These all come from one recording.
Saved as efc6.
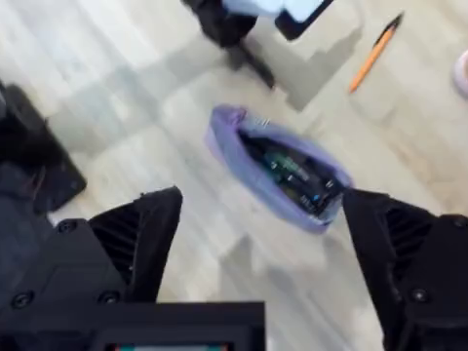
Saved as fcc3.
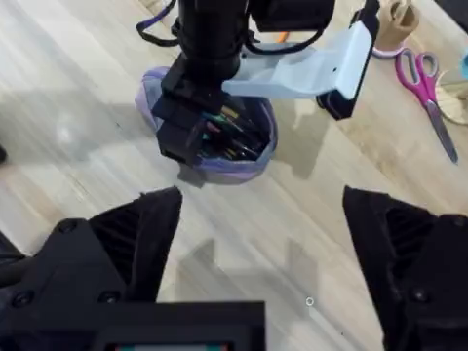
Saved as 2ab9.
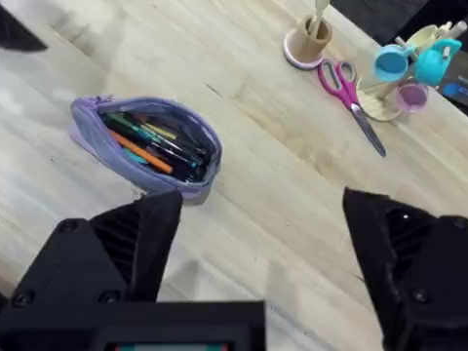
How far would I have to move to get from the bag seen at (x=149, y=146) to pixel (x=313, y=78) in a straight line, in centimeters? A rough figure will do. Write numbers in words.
thirty-two centimetres
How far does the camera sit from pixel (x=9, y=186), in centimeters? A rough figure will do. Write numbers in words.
fifty centimetres
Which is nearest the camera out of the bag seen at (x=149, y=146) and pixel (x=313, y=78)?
the bag seen at (x=149, y=146)
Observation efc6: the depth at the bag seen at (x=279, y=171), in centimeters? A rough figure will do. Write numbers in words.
forty-eight centimetres
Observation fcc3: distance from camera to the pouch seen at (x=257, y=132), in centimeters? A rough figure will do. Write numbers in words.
fifty-one centimetres
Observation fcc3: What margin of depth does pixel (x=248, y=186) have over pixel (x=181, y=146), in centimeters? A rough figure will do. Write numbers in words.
sixteen centimetres
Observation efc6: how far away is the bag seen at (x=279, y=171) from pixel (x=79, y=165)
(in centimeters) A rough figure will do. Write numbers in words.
thirty centimetres
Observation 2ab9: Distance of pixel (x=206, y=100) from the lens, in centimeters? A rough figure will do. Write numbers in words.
fifty-nine centimetres
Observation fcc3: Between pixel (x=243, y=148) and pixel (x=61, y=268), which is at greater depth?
pixel (x=243, y=148)
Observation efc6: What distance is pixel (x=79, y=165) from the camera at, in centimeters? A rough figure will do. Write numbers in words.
fifty-five centimetres
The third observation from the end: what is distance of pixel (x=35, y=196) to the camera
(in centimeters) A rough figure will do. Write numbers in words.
fifty-three centimetres
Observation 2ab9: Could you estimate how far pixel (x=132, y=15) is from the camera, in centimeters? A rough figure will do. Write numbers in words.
sixty-one centimetres
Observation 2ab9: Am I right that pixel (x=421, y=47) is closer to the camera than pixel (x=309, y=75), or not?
yes
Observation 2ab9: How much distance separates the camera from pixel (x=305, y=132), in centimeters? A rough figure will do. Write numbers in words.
sixty-one centimetres
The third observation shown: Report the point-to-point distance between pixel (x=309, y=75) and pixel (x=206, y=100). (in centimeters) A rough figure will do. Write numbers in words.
twenty centimetres
